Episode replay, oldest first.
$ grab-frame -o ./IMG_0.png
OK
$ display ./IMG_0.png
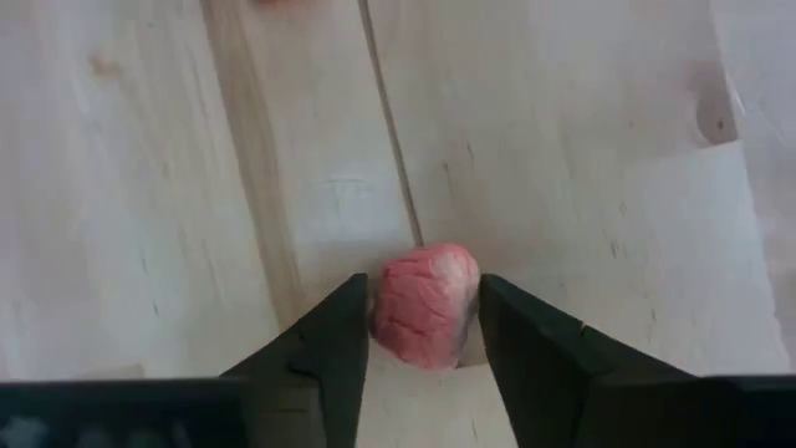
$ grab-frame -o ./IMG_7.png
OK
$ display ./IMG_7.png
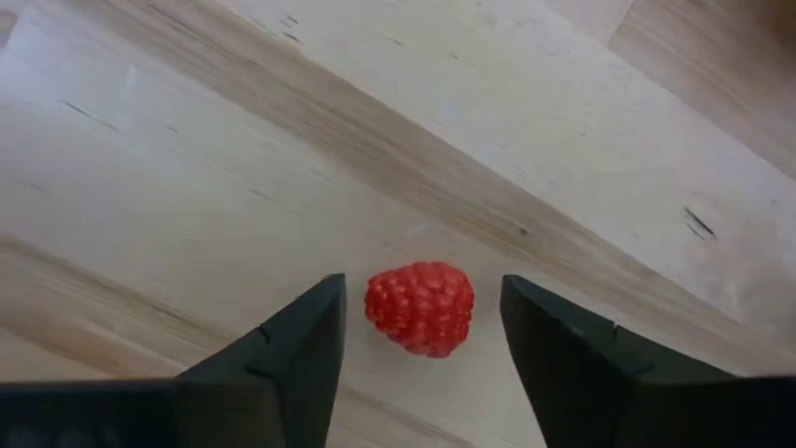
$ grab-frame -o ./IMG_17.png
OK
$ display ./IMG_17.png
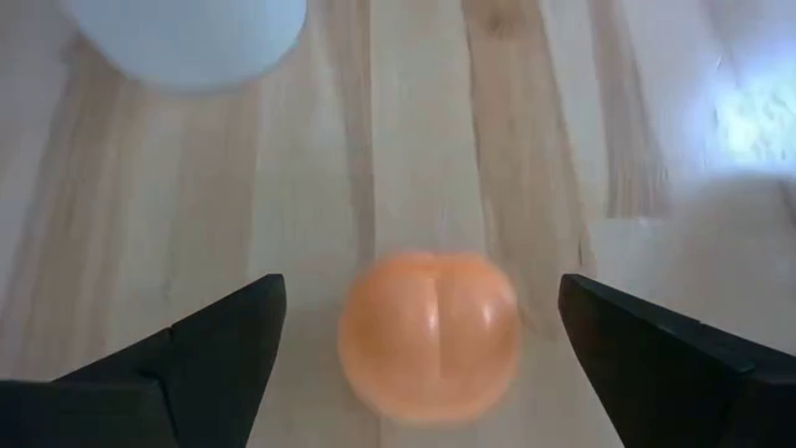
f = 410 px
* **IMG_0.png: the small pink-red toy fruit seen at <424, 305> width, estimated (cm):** 2.5
